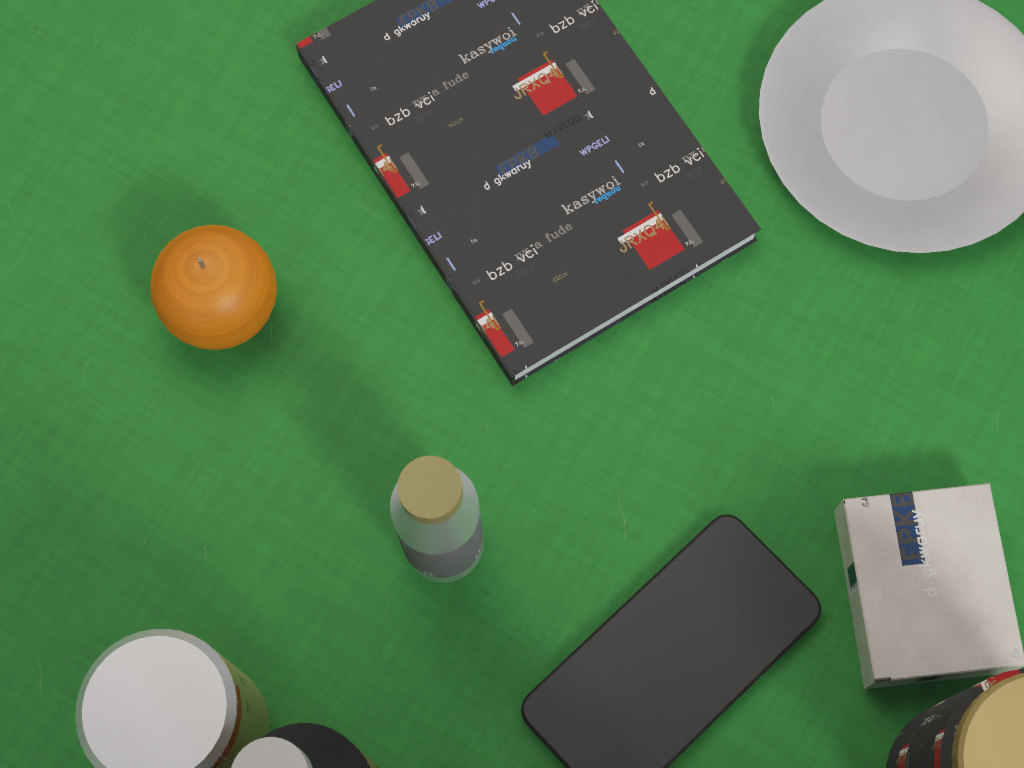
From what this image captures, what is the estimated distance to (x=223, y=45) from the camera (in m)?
0.98

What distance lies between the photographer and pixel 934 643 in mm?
845

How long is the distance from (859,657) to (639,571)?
12.2 centimetres

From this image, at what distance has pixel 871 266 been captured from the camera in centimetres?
93.7

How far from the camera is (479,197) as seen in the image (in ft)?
3.06

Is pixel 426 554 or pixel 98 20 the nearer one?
pixel 426 554

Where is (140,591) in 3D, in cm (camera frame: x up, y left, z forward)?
(-11.0, 19.7, 88.7)

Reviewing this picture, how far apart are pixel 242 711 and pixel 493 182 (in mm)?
330

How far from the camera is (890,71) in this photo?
96.9 cm

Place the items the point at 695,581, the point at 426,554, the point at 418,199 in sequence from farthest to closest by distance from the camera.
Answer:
the point at 418,199 → the point at 695,581 → the point at 426,554

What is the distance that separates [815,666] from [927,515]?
9.8cm

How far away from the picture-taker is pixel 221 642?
87.9cm

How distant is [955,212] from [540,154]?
23.5cm

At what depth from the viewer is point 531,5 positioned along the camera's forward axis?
97.0 centimetres

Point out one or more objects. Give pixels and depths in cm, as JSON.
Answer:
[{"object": "phone", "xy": [673, 654], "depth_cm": 86.6}, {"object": "bottle", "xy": [437, 519], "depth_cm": 77.4}]

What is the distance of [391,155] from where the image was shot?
94.2 cm

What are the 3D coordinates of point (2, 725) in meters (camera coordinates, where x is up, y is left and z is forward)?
(-0.177, 0.265, 0.867)

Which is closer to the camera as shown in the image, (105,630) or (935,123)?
(105,630)
